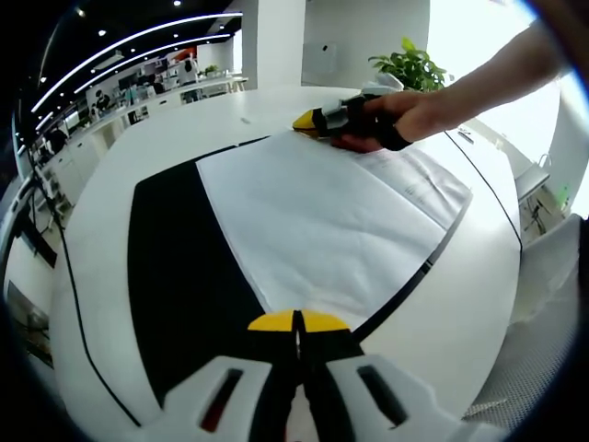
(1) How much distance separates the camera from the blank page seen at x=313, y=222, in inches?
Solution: 7.0 in
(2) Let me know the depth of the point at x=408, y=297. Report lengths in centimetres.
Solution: 12.8 cm
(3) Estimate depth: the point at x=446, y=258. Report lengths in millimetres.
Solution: 153 mm
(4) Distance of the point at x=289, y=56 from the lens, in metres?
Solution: 2.049 m
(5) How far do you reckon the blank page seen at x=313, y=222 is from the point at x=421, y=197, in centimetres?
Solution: 14.6 cm
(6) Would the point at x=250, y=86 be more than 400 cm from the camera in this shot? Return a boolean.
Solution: False
